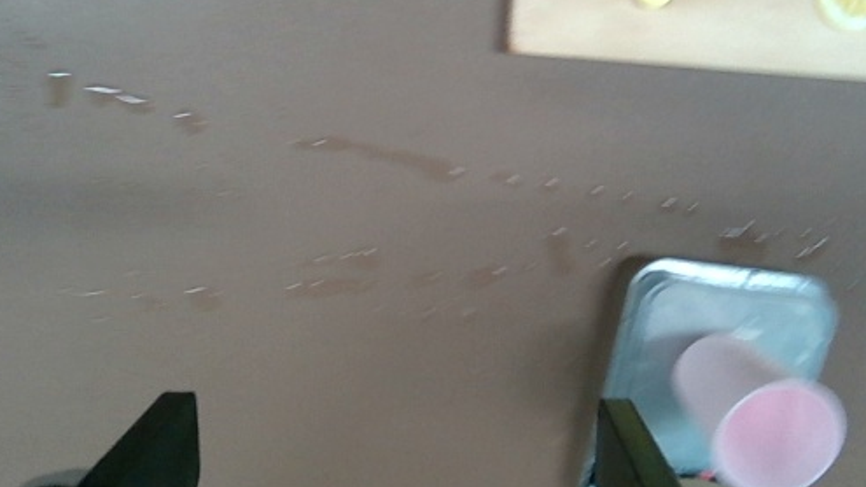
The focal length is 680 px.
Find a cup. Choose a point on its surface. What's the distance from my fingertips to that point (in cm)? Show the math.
Where the fingertips would meet: at (398, 435), depth ≈ 16.4 cm
Cup: at (775, 426), depth ≈ 38.0 cm
Ahead = object depth - fingertip depth = 38.0 - 16.4 = 21.6 cm
Right of the fingertips ≈ 19.9 cm
Down from the fingertips ≈ 7.7 cm
Distance = √(ahead² + right² + down²) = √(21.6² + 19.9² + 7.7²) = 30.4 cm
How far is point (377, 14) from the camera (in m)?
0.429
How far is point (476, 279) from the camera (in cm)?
48.0
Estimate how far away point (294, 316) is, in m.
0.476
